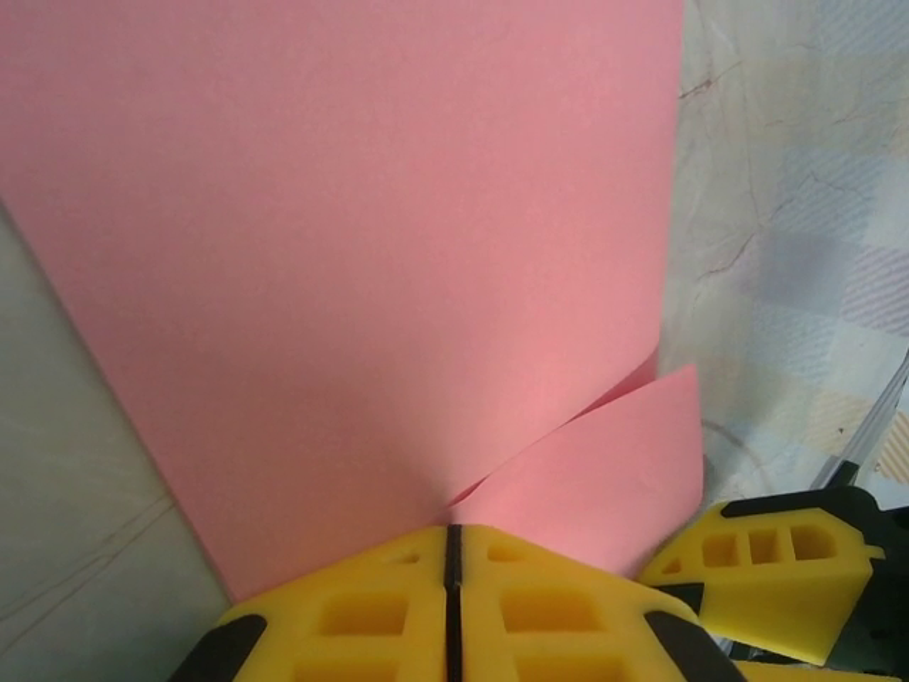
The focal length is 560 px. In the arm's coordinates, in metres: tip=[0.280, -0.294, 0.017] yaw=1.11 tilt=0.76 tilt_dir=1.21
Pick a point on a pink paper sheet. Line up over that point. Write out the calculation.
Pink paper sheet: at (348, 240)
Spot straight below the gripper: (445, 549)
Offset right in the image ≈ -0.015 m
Offset up in the image ≈ 0.055 m
Image right, in the arm's axes = (cos(yaw), sin(yaw)) = (cos(1.11), sin(1.11)) = (0.445, 0.896)
Image up, in the arm's axes = (-sin(yaw), cos(yaw)) = (-0.896, 0.445)
Move = offset right · image right + offset up · image up = -0.015 · (0.445, 0.896) + 0.055 · (-0.896, 0.445) = (-0.056, 0.011) m
Goal = tip + move = (0.280, -0.294) + (-0.056, 0.011) = (0.224, -0.283) m
Length of the move = √((-0.056)² + 0.011²) = 0.057 m
Lined up before moving (within 0.02 m)? 0.057 ≥ 0.02, so no
